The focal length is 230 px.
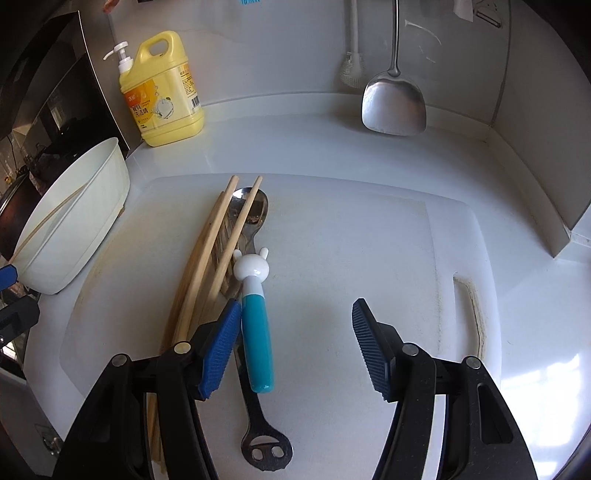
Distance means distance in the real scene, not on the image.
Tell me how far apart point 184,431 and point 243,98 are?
0.450 metres

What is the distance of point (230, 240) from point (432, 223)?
0.544 feet

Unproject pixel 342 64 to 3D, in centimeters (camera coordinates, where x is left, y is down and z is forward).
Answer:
(-7.3, -30.1, 26.6)

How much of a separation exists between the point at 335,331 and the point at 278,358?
3.8 centimetres

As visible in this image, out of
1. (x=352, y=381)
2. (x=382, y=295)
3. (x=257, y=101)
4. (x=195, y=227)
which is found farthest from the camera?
(x=257, y=101)

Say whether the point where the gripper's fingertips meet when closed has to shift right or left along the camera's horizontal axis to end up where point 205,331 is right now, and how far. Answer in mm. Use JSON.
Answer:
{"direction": "left", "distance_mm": 40}

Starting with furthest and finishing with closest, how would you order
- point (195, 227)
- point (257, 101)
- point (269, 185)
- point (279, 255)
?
point (257, 101), point (269, 185), point (195, 227), point (279, 255)

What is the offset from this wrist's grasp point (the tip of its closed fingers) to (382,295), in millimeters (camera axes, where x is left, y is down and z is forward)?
(-55, -8, 12)

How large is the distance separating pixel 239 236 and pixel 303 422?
0.132m

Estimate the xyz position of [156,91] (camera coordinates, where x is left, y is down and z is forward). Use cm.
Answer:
(23.6, -26.9, 25.3)

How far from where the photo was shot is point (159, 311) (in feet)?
0.483

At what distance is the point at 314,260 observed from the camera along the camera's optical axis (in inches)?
6.34

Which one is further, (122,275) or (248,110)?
(248,110)

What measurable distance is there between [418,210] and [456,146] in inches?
8.31

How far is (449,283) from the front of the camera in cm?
14.0

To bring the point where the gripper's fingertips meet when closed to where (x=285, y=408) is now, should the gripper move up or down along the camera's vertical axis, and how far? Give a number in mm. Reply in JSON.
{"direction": "down", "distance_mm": 52}

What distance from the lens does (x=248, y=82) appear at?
31.6cm

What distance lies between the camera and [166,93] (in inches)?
10.30

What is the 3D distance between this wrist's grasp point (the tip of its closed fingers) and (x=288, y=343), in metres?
0.019

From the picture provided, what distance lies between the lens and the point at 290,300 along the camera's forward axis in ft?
0.478

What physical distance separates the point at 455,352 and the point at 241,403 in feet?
0.456

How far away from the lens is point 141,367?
0.214ft

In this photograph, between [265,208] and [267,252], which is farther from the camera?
[265,208]

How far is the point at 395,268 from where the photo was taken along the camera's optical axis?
15.1cm

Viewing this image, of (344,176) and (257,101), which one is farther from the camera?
(257,101)

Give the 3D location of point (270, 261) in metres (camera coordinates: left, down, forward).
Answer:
(0.019, 0.006, 0.164)

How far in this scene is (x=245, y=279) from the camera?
13.8 cm
